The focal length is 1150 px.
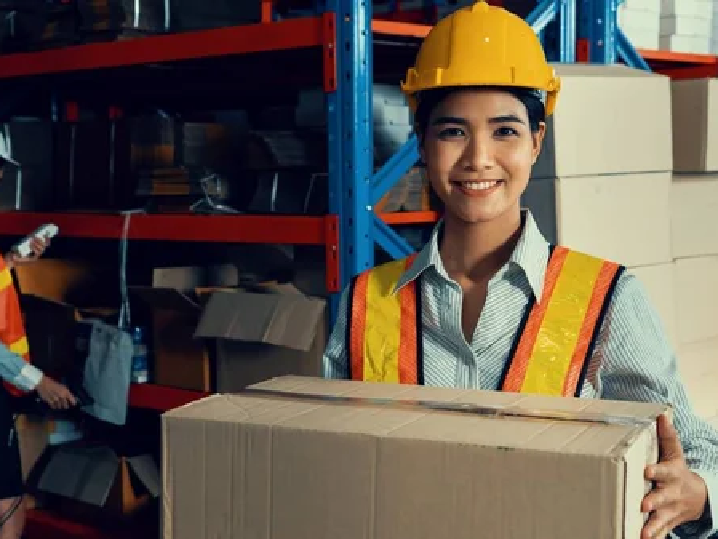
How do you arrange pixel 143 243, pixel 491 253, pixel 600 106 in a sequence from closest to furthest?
pixel 491 253 < pixel 600 106 < pixel 143 243

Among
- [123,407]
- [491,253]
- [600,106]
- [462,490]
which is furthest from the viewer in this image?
[123,407]

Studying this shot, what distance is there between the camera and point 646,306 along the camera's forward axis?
1705 millimetres

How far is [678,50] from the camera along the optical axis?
456 cm

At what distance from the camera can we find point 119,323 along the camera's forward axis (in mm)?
4011

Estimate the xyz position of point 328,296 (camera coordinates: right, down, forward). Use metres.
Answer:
(-0.09, 0.08, 3.59)

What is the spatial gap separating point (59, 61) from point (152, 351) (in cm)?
106

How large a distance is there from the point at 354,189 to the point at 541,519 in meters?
2.10

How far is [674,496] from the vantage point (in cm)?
130

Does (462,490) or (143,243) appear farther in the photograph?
(143,243)

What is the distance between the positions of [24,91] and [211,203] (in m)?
1.50

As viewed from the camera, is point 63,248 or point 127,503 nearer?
point 127,503

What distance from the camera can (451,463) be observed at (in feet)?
3.77

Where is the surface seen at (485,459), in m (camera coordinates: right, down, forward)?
(0.12, 0.19, 1.14)

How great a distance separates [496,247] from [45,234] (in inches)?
99.4

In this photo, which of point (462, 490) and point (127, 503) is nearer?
point (462, 490)

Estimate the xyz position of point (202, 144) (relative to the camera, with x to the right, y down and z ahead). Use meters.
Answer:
(-0.54, -0.43, 3.97)

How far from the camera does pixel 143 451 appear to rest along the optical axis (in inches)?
170

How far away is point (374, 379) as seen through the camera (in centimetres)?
179

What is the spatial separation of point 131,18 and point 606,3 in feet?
5.27

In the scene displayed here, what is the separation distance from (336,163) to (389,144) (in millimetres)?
659

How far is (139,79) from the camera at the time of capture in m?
4.43

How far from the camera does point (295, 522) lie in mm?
1203
